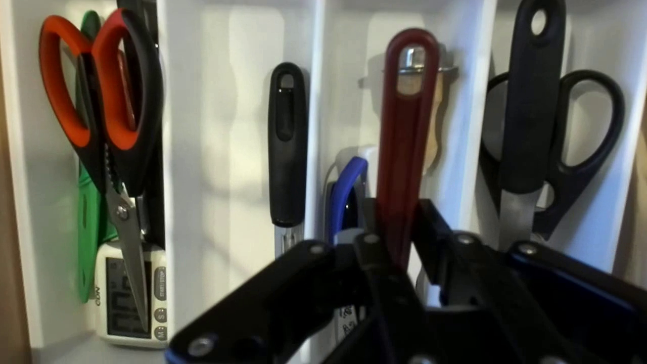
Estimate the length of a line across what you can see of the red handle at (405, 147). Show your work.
Actual size ≈ 1.8 cm
Edges: (379, 145), (425, 149)
Size in the image = √((425 - 379)² + (149 - 145)²) = 46 px
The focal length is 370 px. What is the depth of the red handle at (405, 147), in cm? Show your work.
Distance = focal length × actual size / size in the image = 370 × 1.8 / 46 = 14.5 cm
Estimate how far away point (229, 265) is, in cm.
28.9
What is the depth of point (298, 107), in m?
0.246
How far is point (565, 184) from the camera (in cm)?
23.9
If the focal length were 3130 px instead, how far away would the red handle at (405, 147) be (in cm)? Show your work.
Distance = focal length × actual size / size in the image = 3130 × 1.8 / 46 = 122.5 cm
